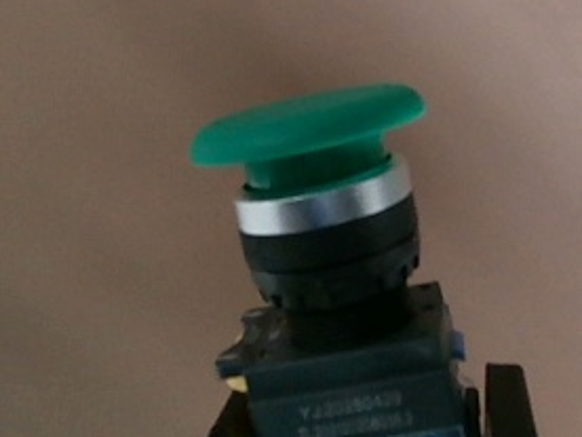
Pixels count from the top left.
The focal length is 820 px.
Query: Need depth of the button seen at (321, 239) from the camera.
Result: about 0.136 meters
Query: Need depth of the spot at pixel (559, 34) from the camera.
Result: about 0.324 meters
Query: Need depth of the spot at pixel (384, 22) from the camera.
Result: about 0.336 meters
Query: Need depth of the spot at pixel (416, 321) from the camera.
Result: about 0.142 meters
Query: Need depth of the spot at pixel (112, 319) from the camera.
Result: about 0.391 meters
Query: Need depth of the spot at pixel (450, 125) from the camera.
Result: about 0.342 meters
